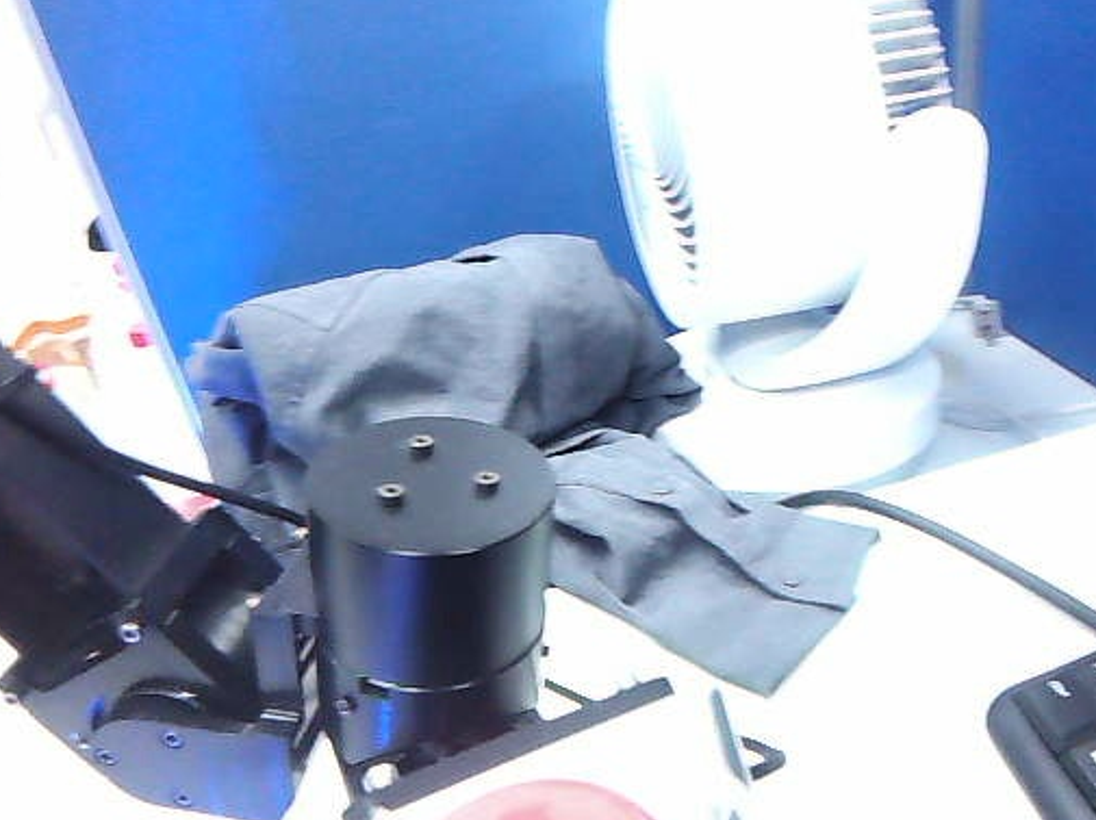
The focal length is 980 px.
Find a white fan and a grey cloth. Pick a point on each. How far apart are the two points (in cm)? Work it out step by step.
White fan: pixel (801, 168), depth ≈ 48.7 cm
Grey cloth: pixel (521, 335), depth ≈ 50.6 cm
Gap in the image plane ≈ 16.2 cm
Depth gap = 50.6 − 48.7 = 1.9 cm
Total distance = √(gap in the image plane² + depth gap²) = √(16.2² + 1.9²) = 16.3 cm
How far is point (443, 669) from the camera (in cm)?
22.7
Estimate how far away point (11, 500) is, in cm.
25.7
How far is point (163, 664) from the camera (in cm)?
27.4
